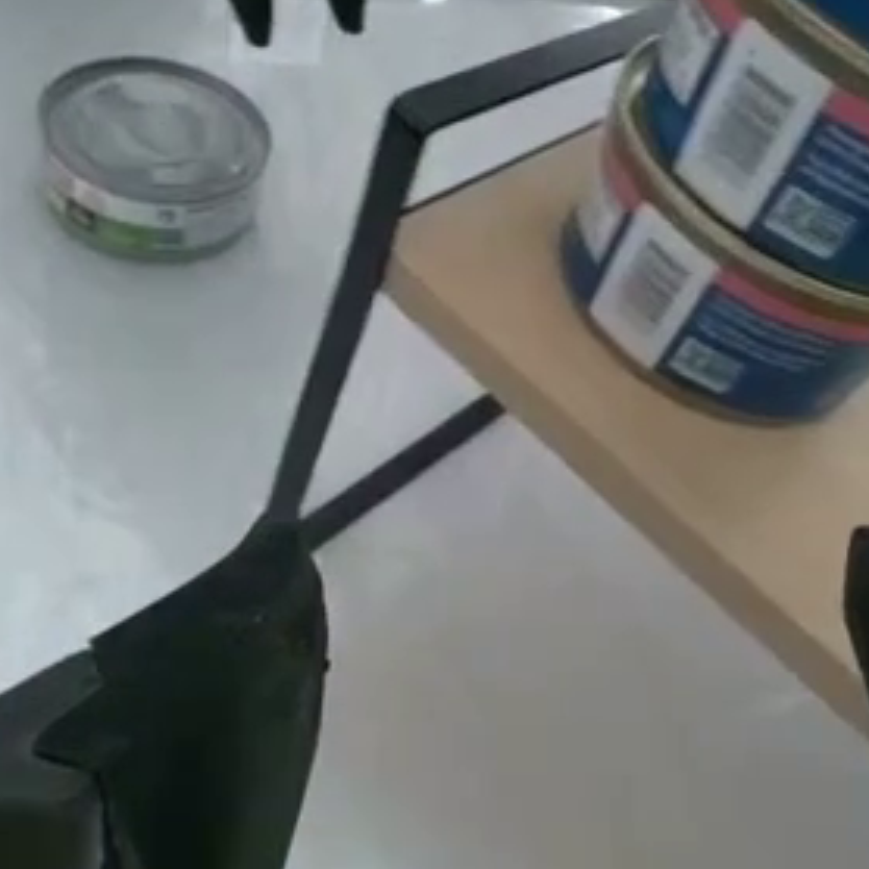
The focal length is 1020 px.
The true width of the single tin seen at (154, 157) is 8.6 centimetres.
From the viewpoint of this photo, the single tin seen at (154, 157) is 40.2 centimetres away.
